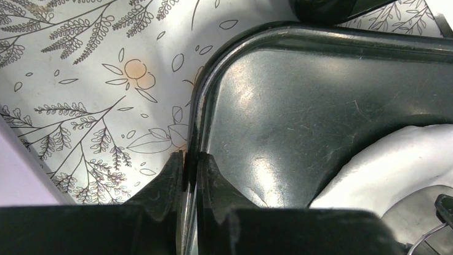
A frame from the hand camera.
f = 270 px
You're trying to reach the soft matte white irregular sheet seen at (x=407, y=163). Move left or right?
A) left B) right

B

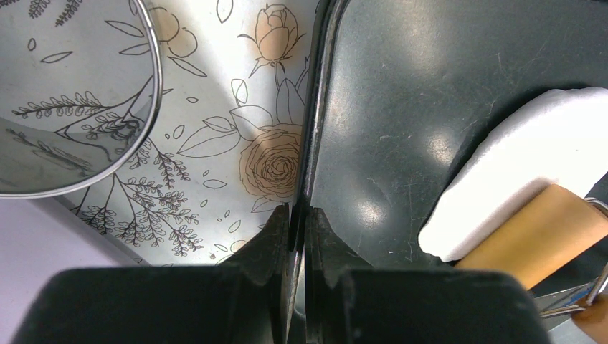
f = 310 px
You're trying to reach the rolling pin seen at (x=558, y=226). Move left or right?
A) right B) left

A

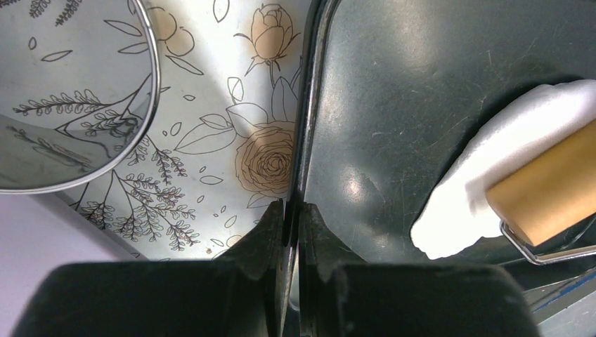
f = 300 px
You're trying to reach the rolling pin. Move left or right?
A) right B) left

A

